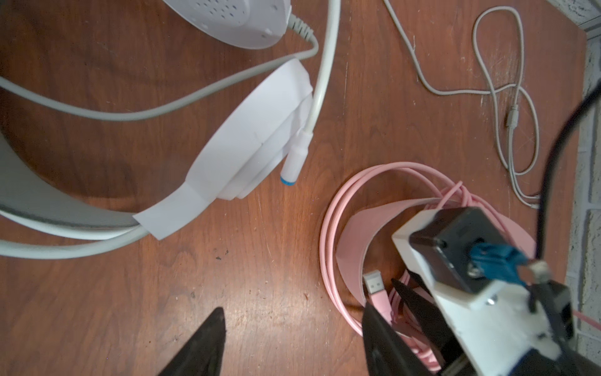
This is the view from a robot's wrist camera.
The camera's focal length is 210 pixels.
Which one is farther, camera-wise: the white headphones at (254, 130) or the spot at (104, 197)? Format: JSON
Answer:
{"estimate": "spot at (104, 197)"}
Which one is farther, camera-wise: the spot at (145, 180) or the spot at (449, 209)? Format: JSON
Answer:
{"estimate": "spot at (145, 180)"}
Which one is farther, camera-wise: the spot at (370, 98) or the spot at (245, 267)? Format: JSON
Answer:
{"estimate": "spot at (370, 98)"}
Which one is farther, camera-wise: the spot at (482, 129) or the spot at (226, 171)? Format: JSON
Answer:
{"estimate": "spot at (482, 129)"}
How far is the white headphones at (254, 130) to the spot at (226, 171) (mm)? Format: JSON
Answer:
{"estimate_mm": 22}
